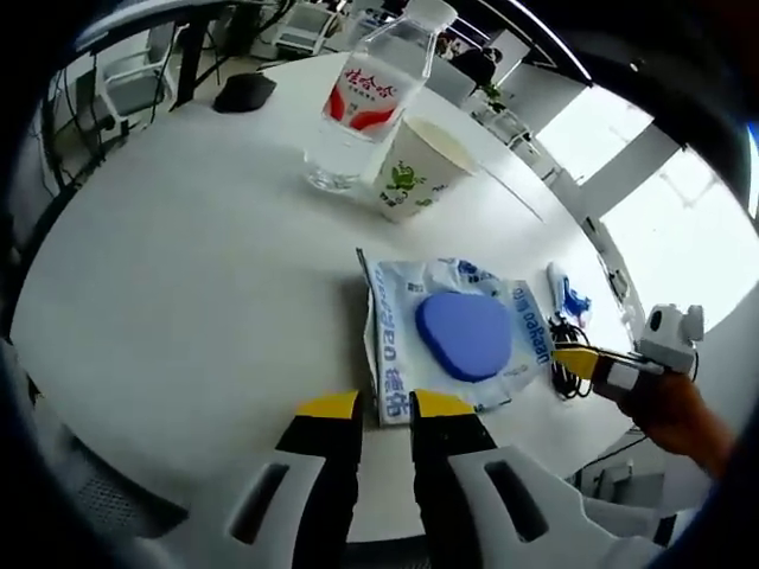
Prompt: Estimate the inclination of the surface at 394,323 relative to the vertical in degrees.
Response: 75

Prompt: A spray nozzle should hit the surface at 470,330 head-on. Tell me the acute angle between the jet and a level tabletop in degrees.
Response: 87

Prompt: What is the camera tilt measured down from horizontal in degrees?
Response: 49

